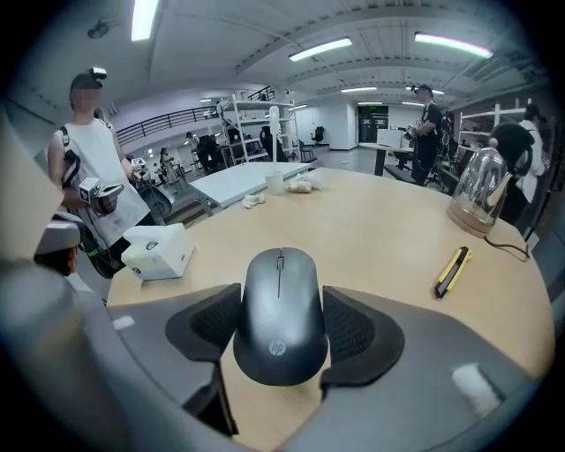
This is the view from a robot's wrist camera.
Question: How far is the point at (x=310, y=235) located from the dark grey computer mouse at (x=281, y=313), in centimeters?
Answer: 20.5 centimeters

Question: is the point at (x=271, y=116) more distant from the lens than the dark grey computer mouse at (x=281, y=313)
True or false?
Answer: True

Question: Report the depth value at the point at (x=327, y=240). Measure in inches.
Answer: 9.9 inches

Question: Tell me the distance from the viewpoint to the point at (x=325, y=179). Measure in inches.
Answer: 20.9 inches

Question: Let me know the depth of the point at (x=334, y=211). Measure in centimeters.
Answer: 32.9 centimeters

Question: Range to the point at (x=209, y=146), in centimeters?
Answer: 331.4 centimeters

